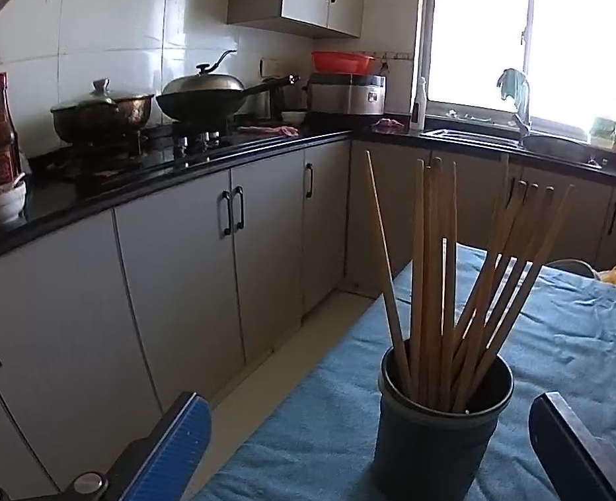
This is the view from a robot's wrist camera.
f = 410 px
- the point at (461, 36) range from camera: 1871 millimetres
- depth reading for the chopsticks at (449, 302): 248 millimetres
- the point at (104, 419) depth value: 859 millimetres
- the point at (220, 85) observed depth: 1220 millimetres
- farther of the point at (195, 104) and the cup at (441, 435): the point at (195, 104)
